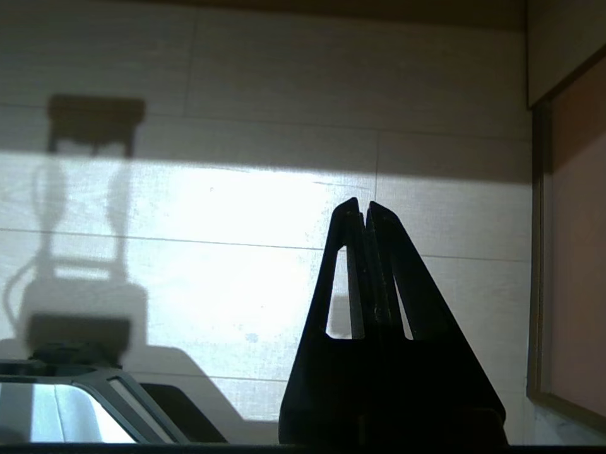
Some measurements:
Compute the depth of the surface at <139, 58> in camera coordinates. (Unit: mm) 676 mm
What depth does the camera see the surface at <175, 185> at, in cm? 64.7 cm
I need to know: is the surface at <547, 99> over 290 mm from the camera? yes
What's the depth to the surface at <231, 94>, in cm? 66.4 cm
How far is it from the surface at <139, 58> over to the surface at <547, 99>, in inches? 25.4 in
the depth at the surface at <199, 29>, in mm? 679 mm
